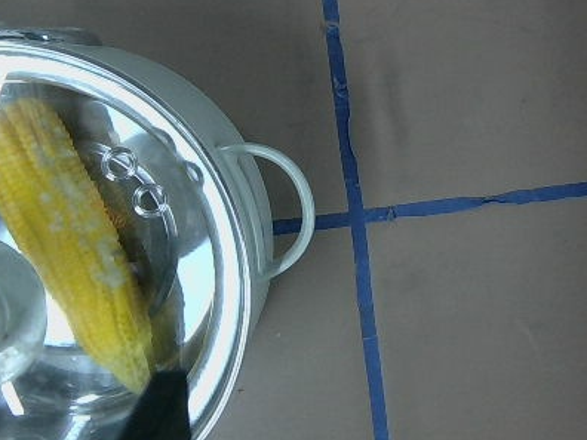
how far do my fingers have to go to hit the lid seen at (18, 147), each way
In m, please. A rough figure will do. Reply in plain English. It needs 0.19 m to the left, 0.03 m up and 0.21 m forward.
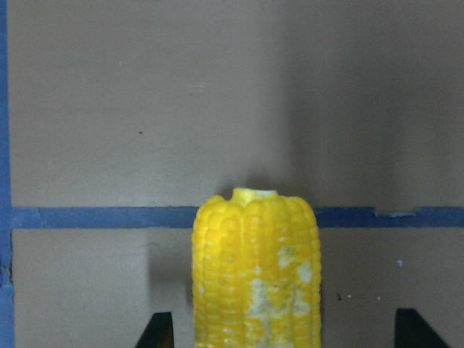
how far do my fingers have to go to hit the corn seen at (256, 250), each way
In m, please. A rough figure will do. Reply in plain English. It needs 0.01 m to the left, 0.04 m up and 0.03 m back.
